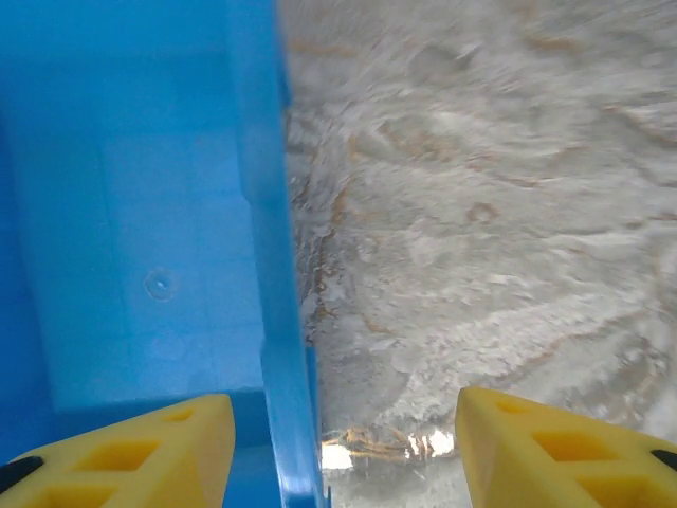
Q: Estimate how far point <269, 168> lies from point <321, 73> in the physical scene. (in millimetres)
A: Just about 121 mm.
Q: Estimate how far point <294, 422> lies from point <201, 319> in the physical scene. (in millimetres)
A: Just about 118 mm.
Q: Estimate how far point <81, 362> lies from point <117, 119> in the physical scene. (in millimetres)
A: Just about 123 mm.
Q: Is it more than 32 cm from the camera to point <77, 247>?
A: no
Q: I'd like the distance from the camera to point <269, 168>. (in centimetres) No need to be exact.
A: The camera is 10 cm from point <269, 168>.
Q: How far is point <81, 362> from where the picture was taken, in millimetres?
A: I'd estimate 209 mm.
